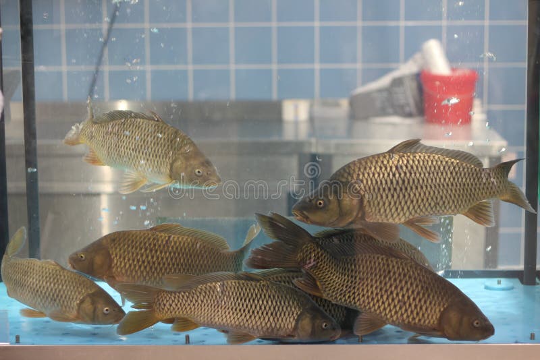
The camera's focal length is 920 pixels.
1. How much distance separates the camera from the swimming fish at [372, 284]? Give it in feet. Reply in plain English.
The depth is 5.6ft.
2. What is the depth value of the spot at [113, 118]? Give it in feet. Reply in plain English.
Looks like 6.0ft.
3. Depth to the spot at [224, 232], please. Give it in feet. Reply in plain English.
That's 6.1ft.
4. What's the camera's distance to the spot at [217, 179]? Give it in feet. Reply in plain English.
It's roughly 6.0ft from the lens.
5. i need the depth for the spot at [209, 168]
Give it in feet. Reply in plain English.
About 6.0ft from the camera.
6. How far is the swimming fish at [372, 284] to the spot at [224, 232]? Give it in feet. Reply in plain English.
About 1.1ft apart.
